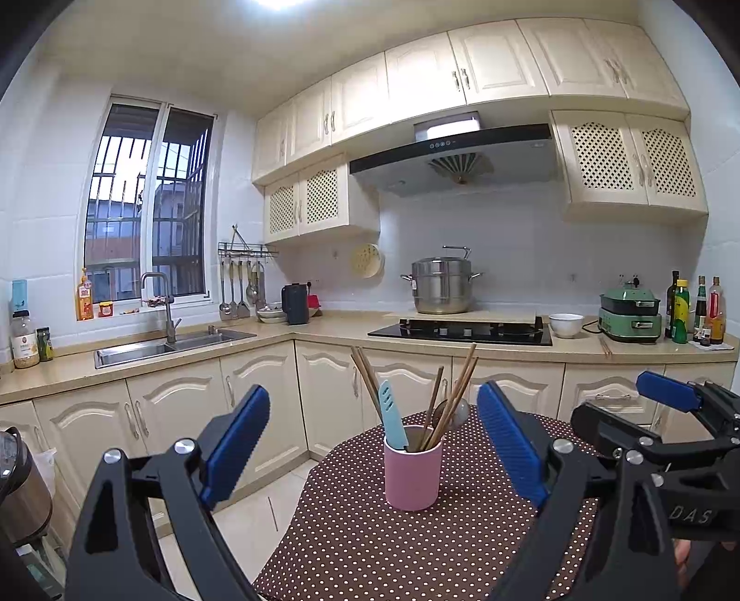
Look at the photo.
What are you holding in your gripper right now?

Nothing, the gripper is empty.

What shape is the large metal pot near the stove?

The pot is cylindrical, with a lid on top.

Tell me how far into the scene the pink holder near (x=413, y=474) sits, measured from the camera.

306 millimetres.

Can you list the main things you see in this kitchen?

I see cabinets, a window, a sink, a range hood, a stove, a steel pot, a white bowl, bottles, a green appliance, and a table with a pink container of utensils.

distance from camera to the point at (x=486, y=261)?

1336 millimetres.

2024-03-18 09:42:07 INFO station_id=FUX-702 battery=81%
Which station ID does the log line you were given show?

FUX-702

